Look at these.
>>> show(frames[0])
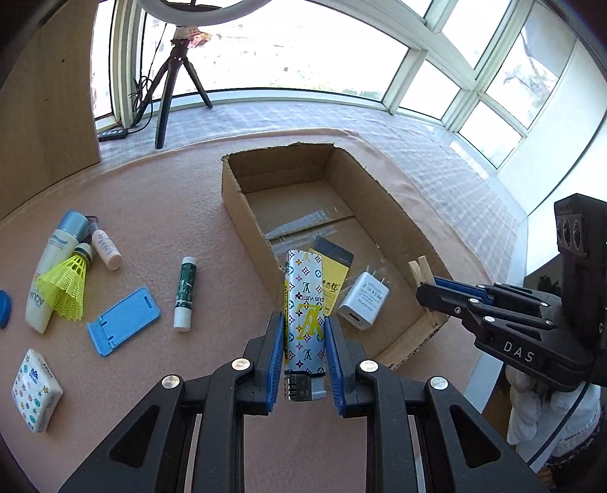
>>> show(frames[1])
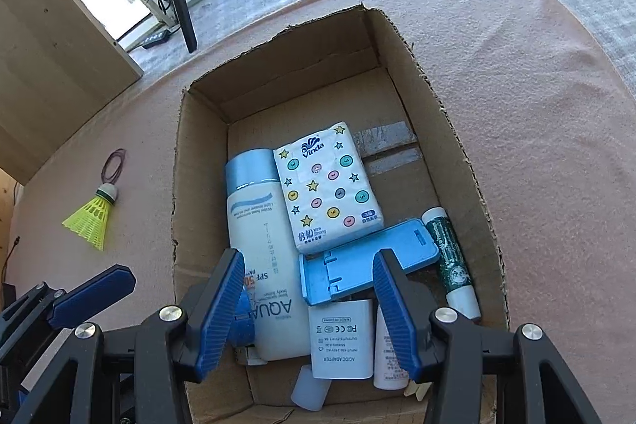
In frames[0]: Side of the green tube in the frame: left.
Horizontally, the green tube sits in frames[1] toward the right.
